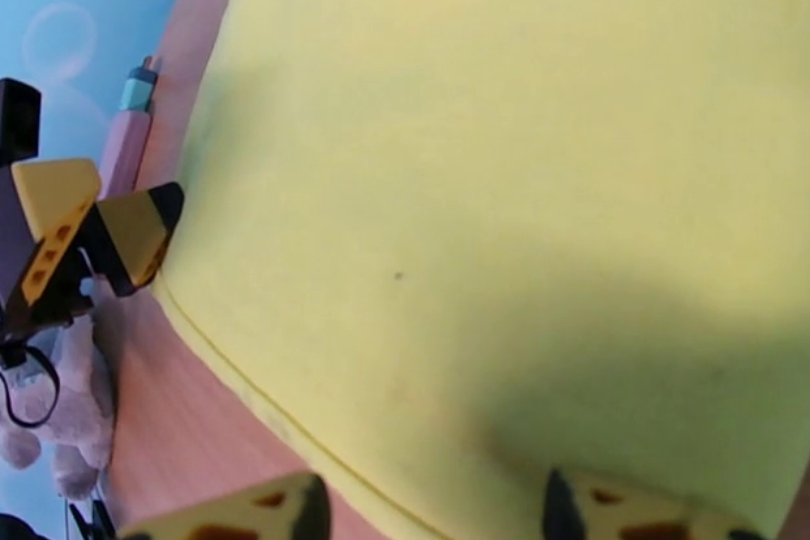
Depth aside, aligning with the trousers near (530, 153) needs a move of 21mm to the right and 36mm up.
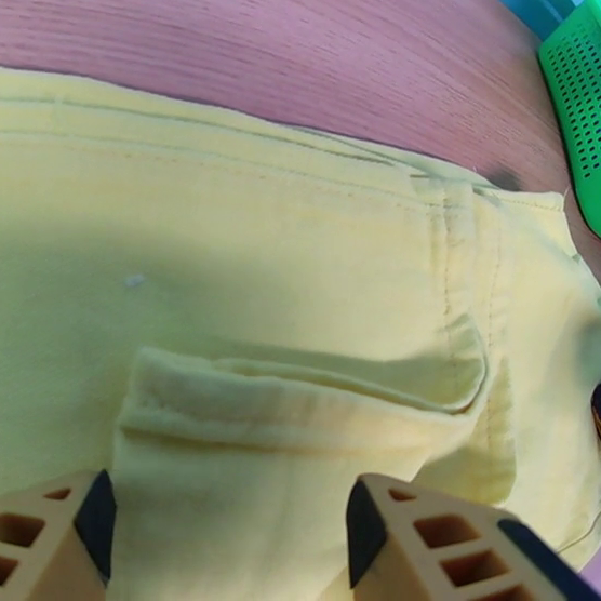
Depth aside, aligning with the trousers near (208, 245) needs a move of 11mm to the left and 31mm up.
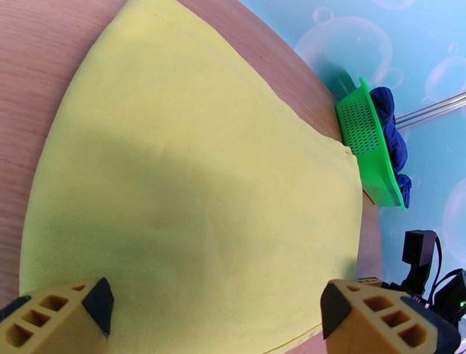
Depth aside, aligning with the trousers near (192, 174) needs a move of 19mm to the left and 18mm up.
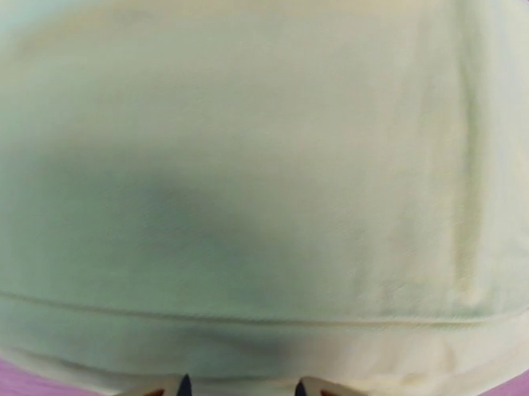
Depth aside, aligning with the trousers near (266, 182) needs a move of 3mm to the right and 49mm up.
